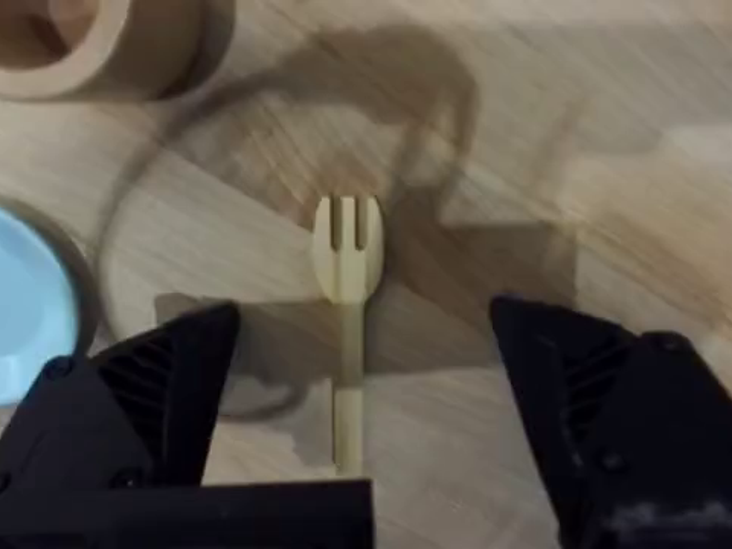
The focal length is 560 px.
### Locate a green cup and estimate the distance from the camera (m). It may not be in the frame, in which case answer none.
none

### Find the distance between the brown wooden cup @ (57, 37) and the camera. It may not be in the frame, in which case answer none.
0.17 metres

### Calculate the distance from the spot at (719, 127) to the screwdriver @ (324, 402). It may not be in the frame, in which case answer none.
none

